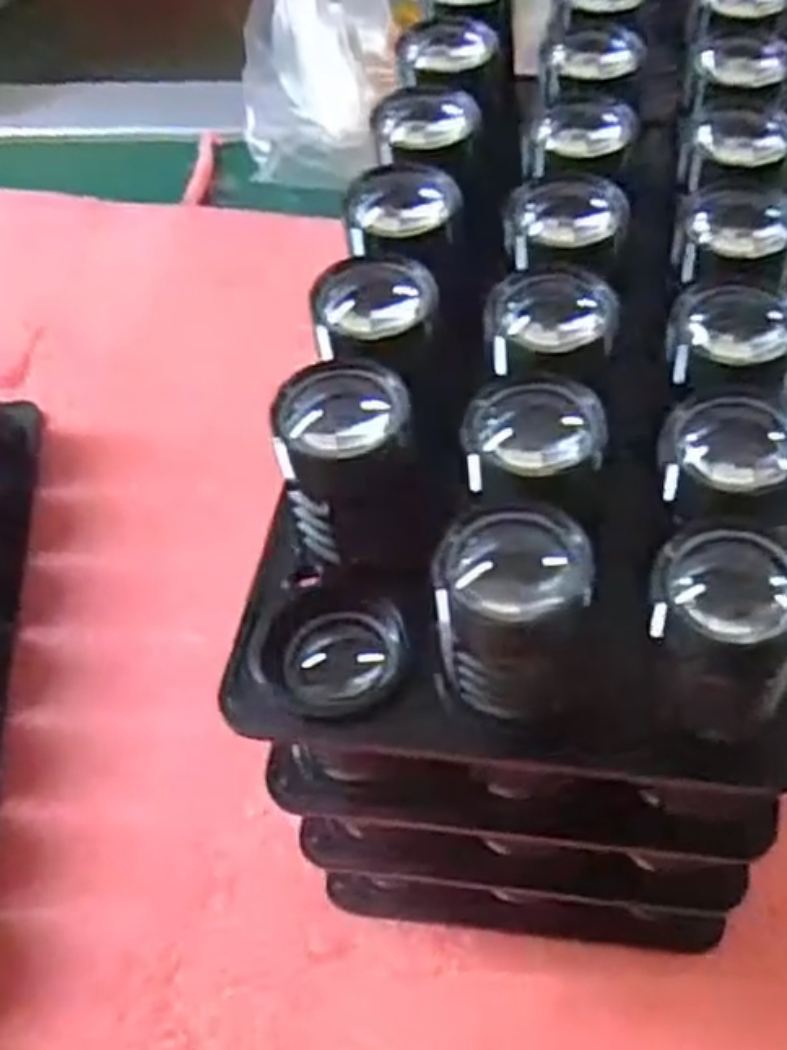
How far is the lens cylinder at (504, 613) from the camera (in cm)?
15.9
